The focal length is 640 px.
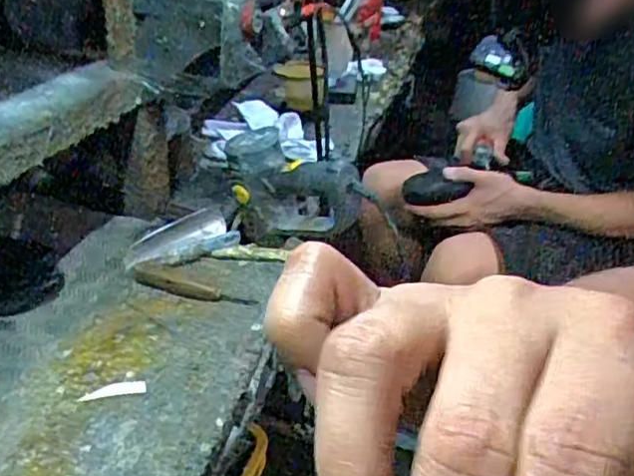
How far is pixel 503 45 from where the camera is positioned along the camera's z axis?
0.84 meters

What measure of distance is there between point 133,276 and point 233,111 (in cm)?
46.4

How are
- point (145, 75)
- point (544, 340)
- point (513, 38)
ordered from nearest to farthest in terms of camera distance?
point (544, 340) < point (145, 75) < point (513, 38)

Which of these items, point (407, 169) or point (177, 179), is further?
point (407, 169)

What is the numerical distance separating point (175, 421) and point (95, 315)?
175 mm

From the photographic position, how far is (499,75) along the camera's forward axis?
915 mm

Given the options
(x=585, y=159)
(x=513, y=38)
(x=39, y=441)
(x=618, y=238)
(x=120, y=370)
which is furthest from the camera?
(x=585, y=159)

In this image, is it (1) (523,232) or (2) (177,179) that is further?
(1) (523,232)

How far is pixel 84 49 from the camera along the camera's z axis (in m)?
0.71

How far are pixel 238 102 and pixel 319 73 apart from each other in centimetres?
14.4

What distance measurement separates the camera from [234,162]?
0.80 m

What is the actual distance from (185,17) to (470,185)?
45.6 cm

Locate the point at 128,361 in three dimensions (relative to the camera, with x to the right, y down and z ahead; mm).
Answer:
(-178, 116, 598)

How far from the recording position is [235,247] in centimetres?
77.4

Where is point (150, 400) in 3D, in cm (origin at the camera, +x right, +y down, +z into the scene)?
(-14.7, 14.3, 55.9)

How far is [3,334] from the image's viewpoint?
2.029ft

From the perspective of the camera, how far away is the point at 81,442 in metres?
0.52

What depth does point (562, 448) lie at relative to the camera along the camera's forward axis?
121 millimetres

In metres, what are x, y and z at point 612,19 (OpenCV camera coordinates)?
(0.341, -0.252, 0.740)

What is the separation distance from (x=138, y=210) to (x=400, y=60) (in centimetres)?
80.4

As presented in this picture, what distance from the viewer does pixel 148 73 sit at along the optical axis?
0.75 m

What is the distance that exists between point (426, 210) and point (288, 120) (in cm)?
27.6
